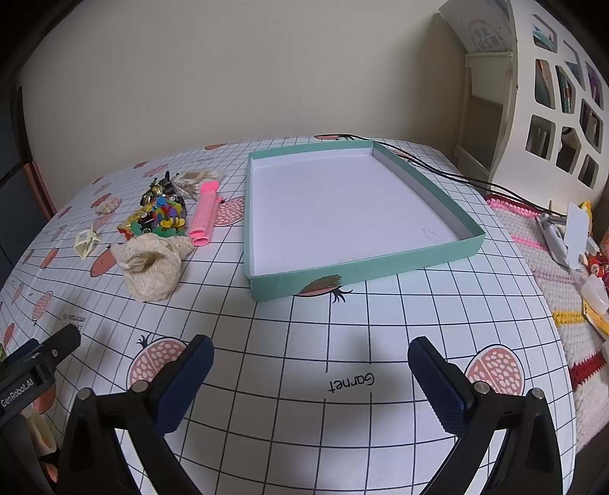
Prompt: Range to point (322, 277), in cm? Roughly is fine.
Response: 18 centimeters

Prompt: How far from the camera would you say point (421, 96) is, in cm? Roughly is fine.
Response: 42 centimeters

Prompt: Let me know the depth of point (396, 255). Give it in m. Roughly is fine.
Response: 0.18 meters

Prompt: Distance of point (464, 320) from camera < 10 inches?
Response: Yes

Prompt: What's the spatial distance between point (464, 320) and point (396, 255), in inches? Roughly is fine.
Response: 3 inches

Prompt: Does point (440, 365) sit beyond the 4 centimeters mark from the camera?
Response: Yes

